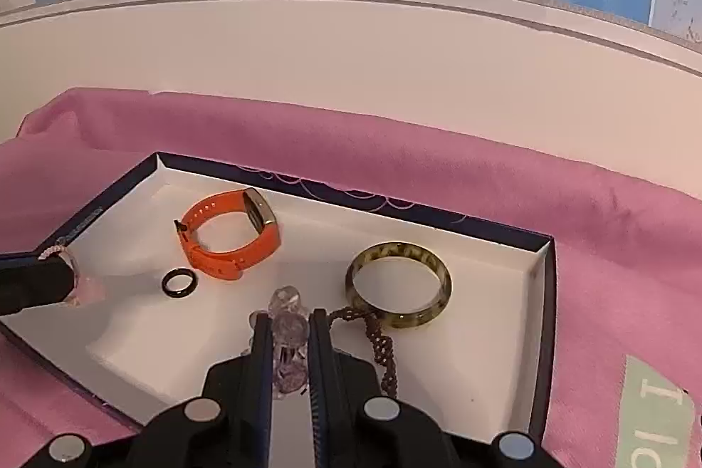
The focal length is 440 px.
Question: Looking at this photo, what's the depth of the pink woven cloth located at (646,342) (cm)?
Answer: 18.5

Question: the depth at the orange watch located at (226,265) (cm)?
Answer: 25.7

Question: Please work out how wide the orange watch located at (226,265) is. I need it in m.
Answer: 0.061

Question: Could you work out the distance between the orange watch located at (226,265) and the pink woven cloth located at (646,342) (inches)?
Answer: 10.3

